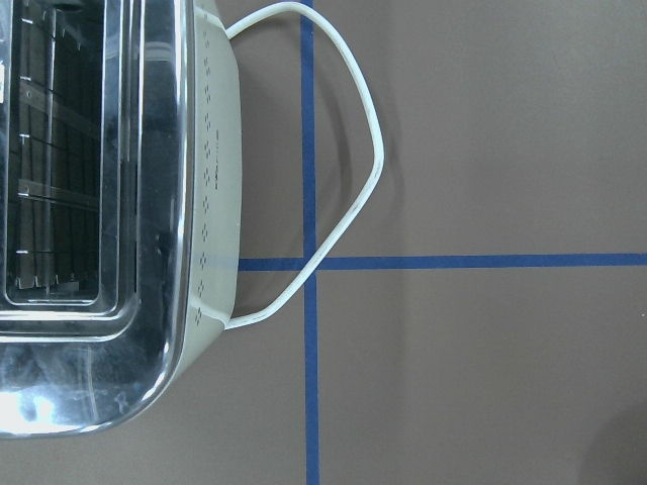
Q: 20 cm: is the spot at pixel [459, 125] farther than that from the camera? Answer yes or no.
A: Yes
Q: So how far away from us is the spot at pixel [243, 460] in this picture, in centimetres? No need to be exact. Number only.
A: 37
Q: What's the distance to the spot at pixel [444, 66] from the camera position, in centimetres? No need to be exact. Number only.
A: 38
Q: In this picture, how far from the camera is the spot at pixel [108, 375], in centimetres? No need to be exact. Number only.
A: 19
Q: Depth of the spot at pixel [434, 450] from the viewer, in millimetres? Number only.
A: 378
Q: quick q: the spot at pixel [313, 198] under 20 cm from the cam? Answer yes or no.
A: No
